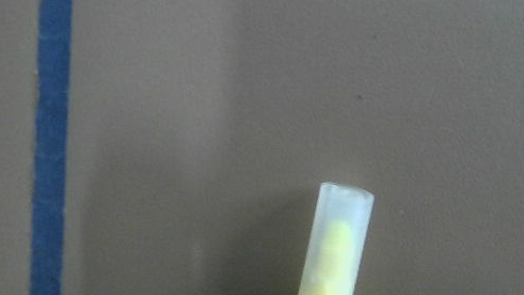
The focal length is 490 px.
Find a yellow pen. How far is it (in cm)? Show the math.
Location: (345, 205)
Edges: (305, 260), (356, 271)
Size in pixels = √((356 - 305)² + (271 - 260)²) = 52 px
True size ≈ 1.5 cm
Depth = focal length · true size / size in pixels = 490 · 1.5 / 52 = 14.1 cm
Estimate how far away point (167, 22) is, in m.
0.150
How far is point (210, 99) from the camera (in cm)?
15.1
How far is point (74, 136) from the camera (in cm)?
15.2
